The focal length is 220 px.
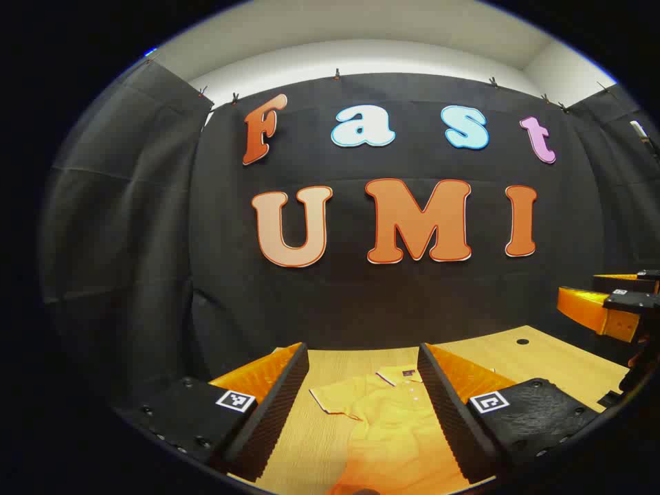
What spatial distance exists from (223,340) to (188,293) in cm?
28.1

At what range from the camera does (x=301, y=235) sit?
0.839 metres

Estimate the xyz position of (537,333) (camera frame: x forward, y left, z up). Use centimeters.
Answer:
(56.8, -90.8, -44.4)

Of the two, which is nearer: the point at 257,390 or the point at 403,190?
the point at 257,390

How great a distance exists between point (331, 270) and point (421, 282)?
34.6 centimetres

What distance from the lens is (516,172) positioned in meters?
0.627

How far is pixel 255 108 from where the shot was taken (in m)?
0.907

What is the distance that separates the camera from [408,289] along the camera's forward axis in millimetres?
786

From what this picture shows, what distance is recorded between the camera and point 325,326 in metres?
0.835

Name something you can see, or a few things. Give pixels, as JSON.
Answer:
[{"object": "light wooden table", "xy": [542, 357]}, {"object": "yellow short-sleeved polo shirt", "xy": [392, 419]}, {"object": "dark cloth wall", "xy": [129, 205]}]

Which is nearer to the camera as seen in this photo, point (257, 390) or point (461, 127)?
point (257, 390)

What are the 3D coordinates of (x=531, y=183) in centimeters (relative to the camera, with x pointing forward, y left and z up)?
(61.3, -85.9, 33.3)

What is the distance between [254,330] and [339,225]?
61.6 centimetres

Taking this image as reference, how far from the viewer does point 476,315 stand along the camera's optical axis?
71.0 centimetres

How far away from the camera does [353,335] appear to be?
2.693 feet

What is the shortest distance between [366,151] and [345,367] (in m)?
0.932

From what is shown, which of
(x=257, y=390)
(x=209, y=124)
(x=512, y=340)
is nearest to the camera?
(x=257, y=390)

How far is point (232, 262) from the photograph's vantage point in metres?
0.869
